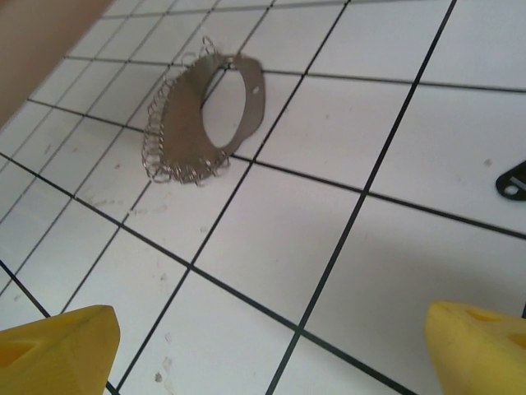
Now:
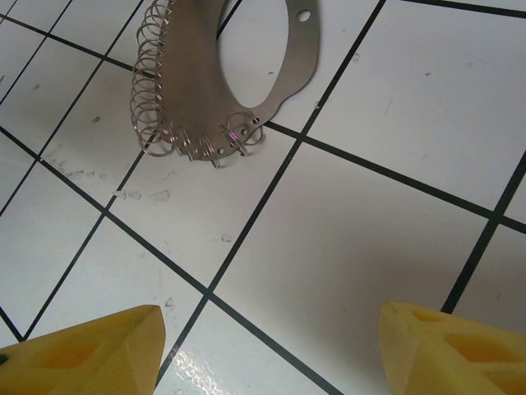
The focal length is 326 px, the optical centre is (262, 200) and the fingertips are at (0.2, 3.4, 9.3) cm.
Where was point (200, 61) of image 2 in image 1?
[189, 122]
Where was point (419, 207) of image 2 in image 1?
[322, 192]
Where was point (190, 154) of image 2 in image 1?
[181, 180]
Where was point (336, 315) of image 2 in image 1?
[272, 265]
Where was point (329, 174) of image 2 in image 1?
[269, 180]
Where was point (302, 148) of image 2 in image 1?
[253, 168]
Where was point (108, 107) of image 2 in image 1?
[126, 158]
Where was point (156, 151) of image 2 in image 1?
[159, 179]
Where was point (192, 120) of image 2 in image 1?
[183, 158]
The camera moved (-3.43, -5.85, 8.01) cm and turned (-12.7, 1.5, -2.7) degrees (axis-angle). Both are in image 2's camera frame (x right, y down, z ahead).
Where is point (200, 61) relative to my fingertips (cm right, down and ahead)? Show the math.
Match in image 1: (189, 122)
Lens distortion: small
Without the rotation = (189, 122) rotated by (12.7, -1.5, 2.7) degrees = (179, 35)
Disparity in y = 35 - 61 = -26 px
Pixels from centre = 35 - 200 = -165 px
Depth = (focal length × move down - pixels from centre × move ahead) / disparity = (326 × (-5.85) - (-165) × 8.01) / (-26) = (-1907.1 - (-1321.65)) / (-26) = -585.45 / (-26) = 22.5 cm
Right of the camera = (x - centre x) × depth / focal length = (200 - 262) × 22.5 / 326 = -4.3 cm
Down from the camera = (y - centre y) × depth / focal length = (61 - 200) × 22.5 / 326 = -9.6 cm
From the fingertips = (right, down, depth) - fingertips = (-4.3, -9.6, 22.5) - (0.2, 3.4, 9.3) = (-4.5, -13.0, 13.2) cm
Between the fingers? no
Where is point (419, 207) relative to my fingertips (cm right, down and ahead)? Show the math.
Match in image 1: (322, 192)
Lens distortion: small
Without the rotation = (322, 192) rotated by (12.7, -1.5, 2.7) degrees = (317, 121)
Disparity in x = 317 - 419 = -102 px
Pixels from centre = 317 - 262 = 55 px
Depth = (focal length × move right - pixels from centre × move ahead) / disparity = (326 × (-3.43) - 55 × 8.01) / (-102) = (-1118.18 - 440.55) / (-102) = -1558.73 / (-102) = 15.3 cm
Right of the camera = (x - centre x) × depth / focal length = (419 - 262) × 15.3 / 326 = 7.4 cm
Down from the camera = (y - centre y) × depth / focal length = (207 - 200) × 15.3 / 326 = 0.3 cm
From the fingertips = (right, down, depth) - fingertips = (7.4, 0.3, 15.3) - (0.2, 3.4, 9.3) = (7.2, -3.1, 6.0) cm
Between the fingers? no
